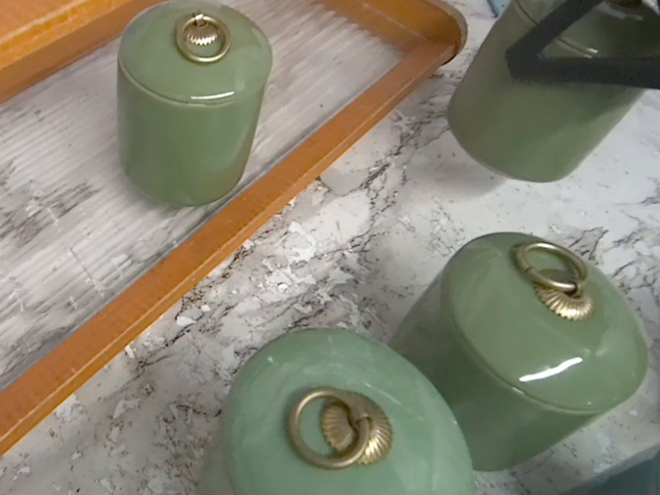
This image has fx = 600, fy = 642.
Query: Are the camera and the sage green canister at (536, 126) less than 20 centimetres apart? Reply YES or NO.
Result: NO
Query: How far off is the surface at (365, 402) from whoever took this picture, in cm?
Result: 20 centimetres
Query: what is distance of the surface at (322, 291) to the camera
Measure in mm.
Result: 343 millimetres
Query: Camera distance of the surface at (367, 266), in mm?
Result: 364 millimetres
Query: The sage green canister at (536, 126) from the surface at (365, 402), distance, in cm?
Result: 18 centimetres
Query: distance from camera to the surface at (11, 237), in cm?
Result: 29 centimetres
